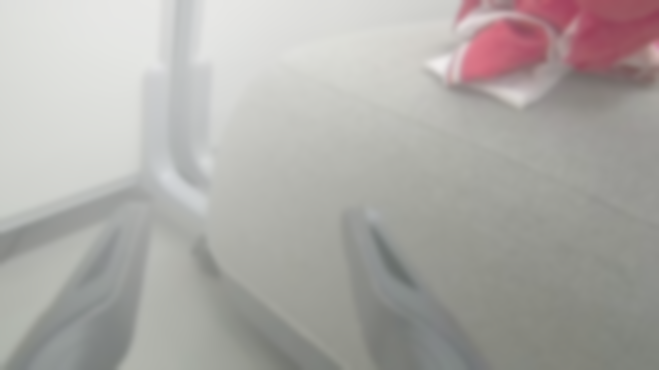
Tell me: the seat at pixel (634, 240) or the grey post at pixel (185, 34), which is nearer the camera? The seat
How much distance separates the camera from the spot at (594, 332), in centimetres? 30.2 cm
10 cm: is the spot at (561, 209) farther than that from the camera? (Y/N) Y
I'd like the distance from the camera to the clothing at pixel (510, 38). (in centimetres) 38.0 cm
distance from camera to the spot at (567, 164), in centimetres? 32.9 cm
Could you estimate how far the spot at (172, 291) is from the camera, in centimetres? 62.7 cm
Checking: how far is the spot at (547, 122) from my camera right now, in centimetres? 35.8 cm
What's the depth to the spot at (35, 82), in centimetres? 51.8 cm
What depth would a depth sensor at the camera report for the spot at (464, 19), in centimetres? 44.6 cm
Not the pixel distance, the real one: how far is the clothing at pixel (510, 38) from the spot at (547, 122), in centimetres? 6.9 cm
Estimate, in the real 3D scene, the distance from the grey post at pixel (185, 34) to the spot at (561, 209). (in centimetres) 53.2 cm
